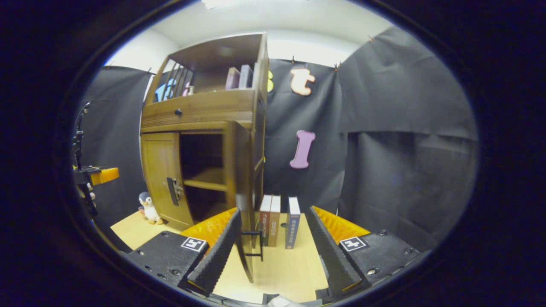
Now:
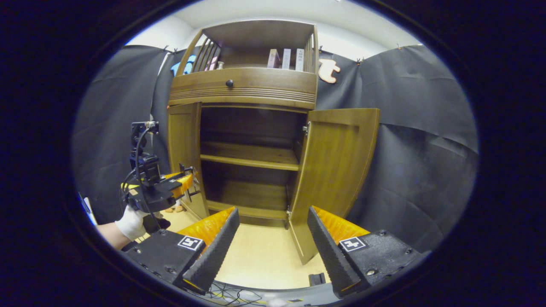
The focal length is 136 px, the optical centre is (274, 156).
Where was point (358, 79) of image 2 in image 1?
[337, 86]
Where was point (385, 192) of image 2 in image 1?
[371, 210]
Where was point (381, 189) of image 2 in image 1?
[366, 206]
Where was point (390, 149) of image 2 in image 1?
[373, 159]
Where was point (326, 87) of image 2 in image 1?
[301, 100]
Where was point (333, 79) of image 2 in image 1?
[308, 90]
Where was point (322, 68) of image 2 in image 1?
[294, 80]
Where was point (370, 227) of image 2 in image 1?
hidden
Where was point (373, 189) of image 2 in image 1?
[358, 207]
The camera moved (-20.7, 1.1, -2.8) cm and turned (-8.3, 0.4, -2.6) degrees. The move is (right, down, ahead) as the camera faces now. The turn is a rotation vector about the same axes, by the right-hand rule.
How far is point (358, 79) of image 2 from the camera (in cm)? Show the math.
In image 1: (337, 86)
Lens distortion: too large to triangulate
Depth ~ 94.8 cm
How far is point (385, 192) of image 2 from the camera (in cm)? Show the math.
In image 1: (371, 210)
Lens distortion: too large to triangulate
Depth ~ 65.4 cm
